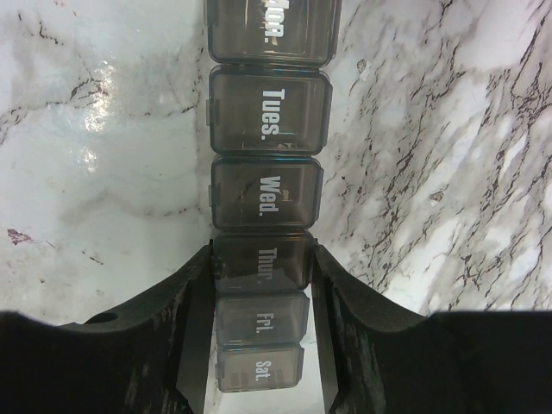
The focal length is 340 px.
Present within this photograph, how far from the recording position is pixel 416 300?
0.181 meters

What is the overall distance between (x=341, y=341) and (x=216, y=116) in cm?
7.5

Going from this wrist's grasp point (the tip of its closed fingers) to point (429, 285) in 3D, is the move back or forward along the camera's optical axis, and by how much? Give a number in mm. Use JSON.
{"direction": "forward", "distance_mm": 29}

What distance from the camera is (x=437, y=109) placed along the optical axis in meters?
0.140

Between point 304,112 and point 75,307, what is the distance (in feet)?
0.447

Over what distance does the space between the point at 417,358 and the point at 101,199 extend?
0.132 meters

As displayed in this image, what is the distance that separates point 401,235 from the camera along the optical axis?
0.163 meters

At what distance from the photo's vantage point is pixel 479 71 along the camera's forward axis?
13.6 cm

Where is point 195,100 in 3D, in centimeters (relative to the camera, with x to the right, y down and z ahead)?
(-3.1, -4.1, 12.7)

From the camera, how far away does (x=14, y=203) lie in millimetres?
133

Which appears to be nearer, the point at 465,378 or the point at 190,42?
the point at 465,378

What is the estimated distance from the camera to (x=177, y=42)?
0.118 metres

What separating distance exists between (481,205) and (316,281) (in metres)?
0.097

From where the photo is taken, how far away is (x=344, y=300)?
84 mm

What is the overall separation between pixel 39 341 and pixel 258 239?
0.087m

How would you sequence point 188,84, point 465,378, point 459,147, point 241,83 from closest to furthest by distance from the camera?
point 465,378, point 241,83, point 188,84, point 459,147

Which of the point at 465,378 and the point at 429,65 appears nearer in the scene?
the point at 465,378

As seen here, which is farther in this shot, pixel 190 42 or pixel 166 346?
pixel 190 42

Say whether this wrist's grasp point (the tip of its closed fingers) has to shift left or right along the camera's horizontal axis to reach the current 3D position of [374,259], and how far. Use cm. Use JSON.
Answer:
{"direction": "right", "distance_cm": 5.3}

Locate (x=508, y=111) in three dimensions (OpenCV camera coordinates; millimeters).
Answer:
(99, -42, 144)

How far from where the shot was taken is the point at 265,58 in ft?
0.335

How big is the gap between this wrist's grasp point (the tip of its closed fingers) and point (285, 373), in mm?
58

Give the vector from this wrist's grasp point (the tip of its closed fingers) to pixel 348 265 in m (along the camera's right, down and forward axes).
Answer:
(0.041, 0.008, 0.017)

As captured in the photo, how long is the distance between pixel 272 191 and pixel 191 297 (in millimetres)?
45

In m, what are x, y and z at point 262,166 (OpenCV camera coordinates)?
(-0.005, -0.015, 0.115)

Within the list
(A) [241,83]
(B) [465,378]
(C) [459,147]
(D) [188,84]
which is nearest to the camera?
(B) [465,378]

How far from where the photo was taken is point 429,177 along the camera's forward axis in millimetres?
152
